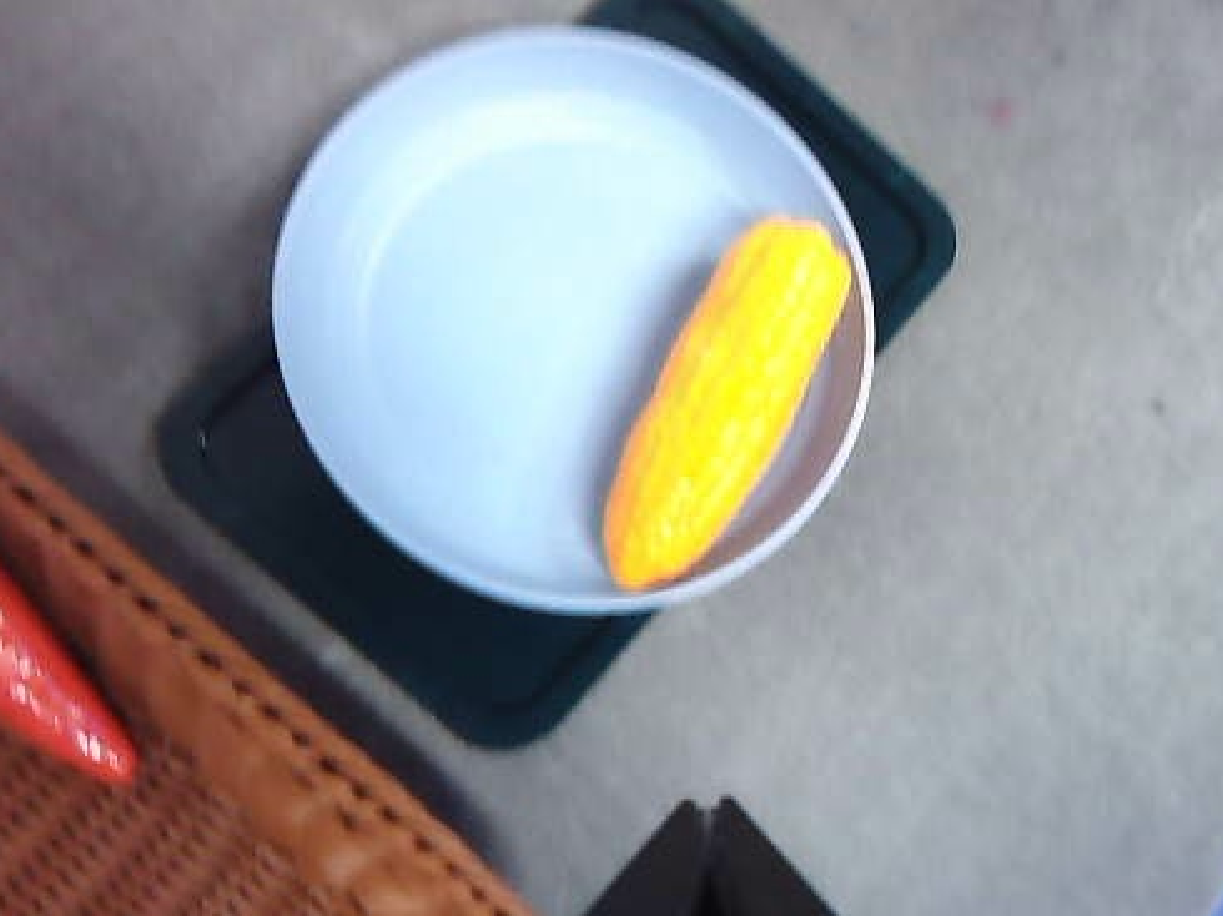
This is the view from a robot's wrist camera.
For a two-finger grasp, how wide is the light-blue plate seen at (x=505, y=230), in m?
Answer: 0.204 m
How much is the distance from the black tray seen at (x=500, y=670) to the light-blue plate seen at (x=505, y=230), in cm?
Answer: 16.1 cm
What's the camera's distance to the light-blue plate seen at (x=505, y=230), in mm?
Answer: 417 mm
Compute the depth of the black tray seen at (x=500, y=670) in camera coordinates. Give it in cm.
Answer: 38.7 cm
